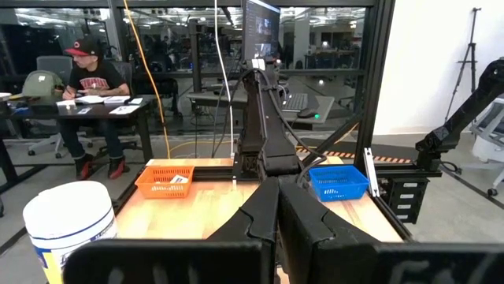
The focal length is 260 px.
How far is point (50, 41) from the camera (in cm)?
305.7
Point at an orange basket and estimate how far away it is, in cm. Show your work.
Location: (153, 184)
Edges: (135, 181), (191, 181)
Size in pixels = 191 - 135 = 56 px
Real size ≈ 16.0 cm
Distance = focal length · real size / size in pixels = 260 · 16.0 / 56 = 74.3 cm
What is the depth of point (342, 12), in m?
3.174
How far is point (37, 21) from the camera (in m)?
2.984
